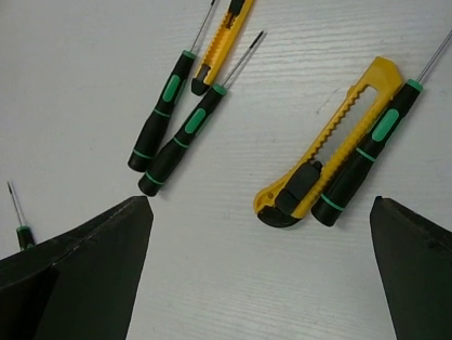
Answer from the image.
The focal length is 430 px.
Question: One statement says the yellow utility knife near <332, 143> is right of the image centre; another says it is left. Which should be accepted, the first or the second?
Answer: The first

Question: If the picture were rotated 90 degrees clockwise, would the slim yellow knife near <231, 18> appear above or below the black-green screwdriver near <375, 143>?
Answer: Above

Question: From the camera's spot, on which side of the black-green screwdriver near <375, 143> should I tell someone to look for the slim yellow knife near <231, 18>, right or left?
Answer: Left

Question: Which word, left or right, makes 'the yellow utility knife near <332, 143> is not to the ___ of the gripper' false from the camera's view?
Answer: Right

Question: In pixel coordinates where y counts downward from the top row, which of the slim yellow knife near <231, 18> or the black-green screwdriver near <375, 143> has the smaller y value?
Answer: The slim yellow knife

